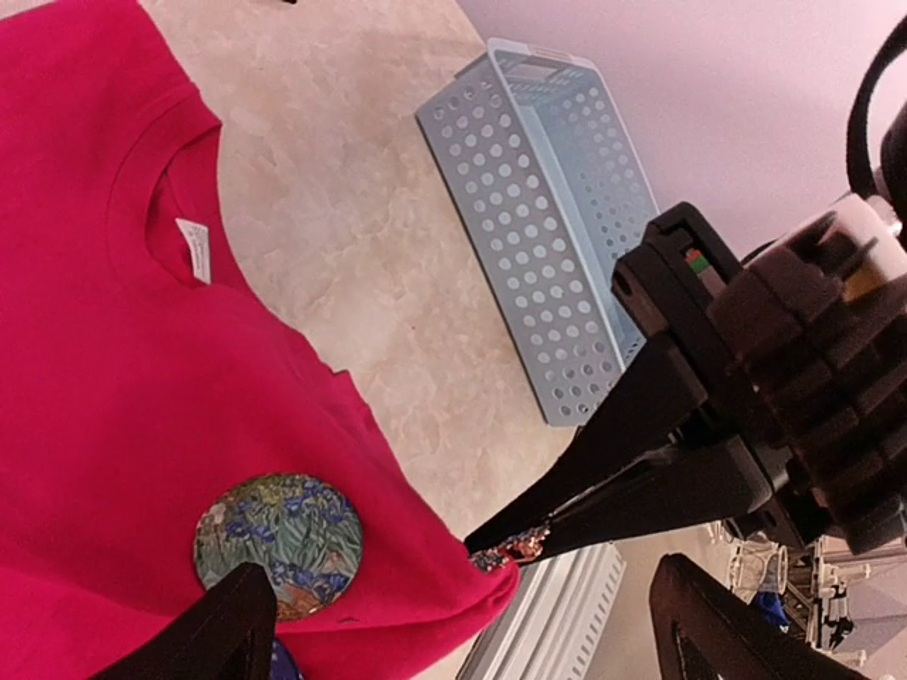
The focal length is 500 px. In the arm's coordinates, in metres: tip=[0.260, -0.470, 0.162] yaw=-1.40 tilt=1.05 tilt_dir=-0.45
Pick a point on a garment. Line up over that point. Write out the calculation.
Garment: at (156, 390)
Where the gripper would land: (375, 577)
Error right in the picture ≈ -0.041 m
Error up in the picture ≈ 0.053 m
Picture right, in the arm's axes = (cos(yaw), sin(yaw)) = (cos(-1.40), sin(-1.40)) = (0.170, -0.985)
Picture up, in the arm's axes = (-sin(yaw), cos(yaw)) = (0.985, 0.170)
Move = error right × picture right + error up × picture up = -0.041 × (0.170, -0.985) + 0.053 × (0.985, 0.170) = (0.045, 0.049) m
New position = tip + move = (0.260, -0.470) + (0.045, 0.049) = (0.305, -0.421) m
Length of the move = √(0.045² + 0.049²) = 0.067 m
Lined up before the move (within 0.02 m)? 0.067 ≥ 0.02, so no
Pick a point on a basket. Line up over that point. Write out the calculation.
Basket: at (527, 138)
Where the gripper would land: (375, 577)
Error right in the picture ≈ 0.123 m
Error up in the picture ≈ 0.235 m
Picture right, in the arm's axes = (cos(yaw), sin(yaw)) = (cos(-1.40), sin(-1.40)) = (0.170, -0.985)
Picture up, in the arm's axes = (-sin(yaw), cos(yaw)) = (0.985, 0.170)
Move = error right × picture right + error up × picture up = 0.123 × (0.170, -0.985) + 0.235 × (0.985, 0.170) = (0.252, -0.081) m
New position = tip + move = (0.260, -0.470) + (0.252, -0.081) = (0.512, -0.551) m
Length of the move = √(0.252² + (-0.081)²) = 0.265 m
Lined up before the move (within 0.02 m)? 0.265 ≥ 0.02, so no
